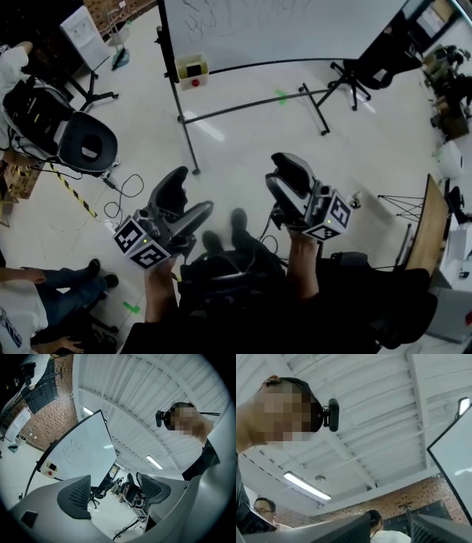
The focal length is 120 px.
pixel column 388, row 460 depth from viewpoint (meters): 2.5
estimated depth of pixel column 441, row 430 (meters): 1.9
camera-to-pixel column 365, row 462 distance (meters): 2.6
